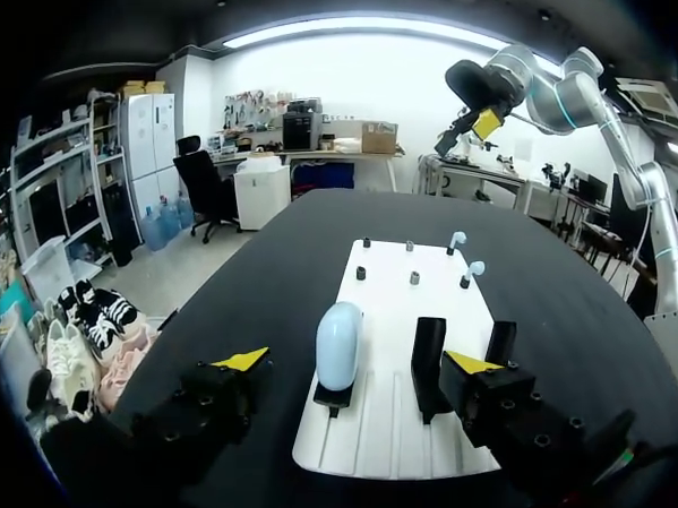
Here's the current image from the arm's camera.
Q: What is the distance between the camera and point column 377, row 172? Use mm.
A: 2896 millimeters.
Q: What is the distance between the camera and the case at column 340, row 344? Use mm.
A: 120 millimeters.
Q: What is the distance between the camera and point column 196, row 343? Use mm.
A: 187 millimeters.
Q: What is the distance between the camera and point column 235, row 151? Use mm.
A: 2851 millimeters.
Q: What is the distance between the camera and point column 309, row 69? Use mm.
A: 2435 millimeters.
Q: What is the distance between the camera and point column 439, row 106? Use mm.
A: 2325 millimeters.
